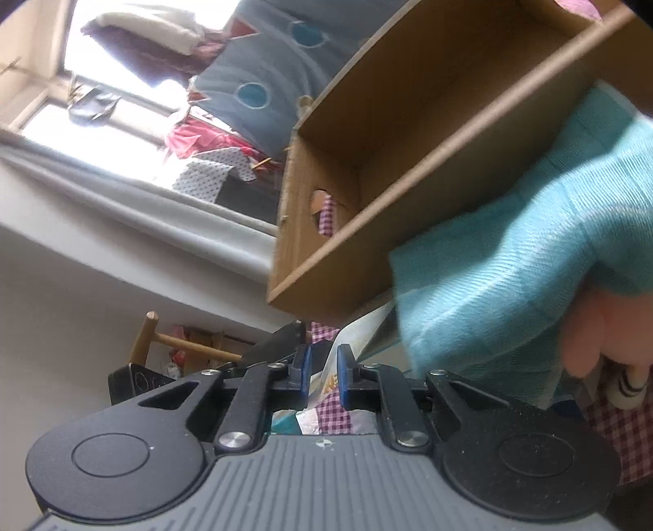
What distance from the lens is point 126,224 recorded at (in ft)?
3.23

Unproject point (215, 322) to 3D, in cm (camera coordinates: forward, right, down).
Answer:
(120.6, -45.8, 17.8)

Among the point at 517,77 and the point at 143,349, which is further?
the point at 143,349

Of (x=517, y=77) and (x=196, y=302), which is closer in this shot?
(x=517, y=77)

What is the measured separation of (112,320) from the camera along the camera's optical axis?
49.90 inches

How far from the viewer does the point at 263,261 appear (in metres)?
1.18

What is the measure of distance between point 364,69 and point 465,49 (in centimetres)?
13.0

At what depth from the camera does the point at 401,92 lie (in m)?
0.32

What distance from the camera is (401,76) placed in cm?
30.4

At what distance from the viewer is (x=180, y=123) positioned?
1741mm

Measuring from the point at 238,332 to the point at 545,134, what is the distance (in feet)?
4.26

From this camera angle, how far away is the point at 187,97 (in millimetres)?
1559

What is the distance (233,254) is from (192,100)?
1.26 m

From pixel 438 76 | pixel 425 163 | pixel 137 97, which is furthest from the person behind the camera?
pixel 137 97

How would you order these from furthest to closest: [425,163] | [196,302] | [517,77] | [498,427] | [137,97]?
[137,97], [196,302], [517,77], [425,163], [498,427]

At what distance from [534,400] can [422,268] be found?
0.285 ft

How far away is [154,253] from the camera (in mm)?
1038

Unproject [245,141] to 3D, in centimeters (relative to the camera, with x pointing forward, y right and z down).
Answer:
(185.0, -53.4, -92.8)

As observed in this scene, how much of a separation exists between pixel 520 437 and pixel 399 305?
0.10 meters

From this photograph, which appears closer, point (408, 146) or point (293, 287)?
point (293, 287)

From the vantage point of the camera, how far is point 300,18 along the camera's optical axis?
3.708ft

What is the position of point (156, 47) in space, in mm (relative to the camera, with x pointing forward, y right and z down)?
(841, -704, -968)

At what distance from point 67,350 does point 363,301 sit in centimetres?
162.2
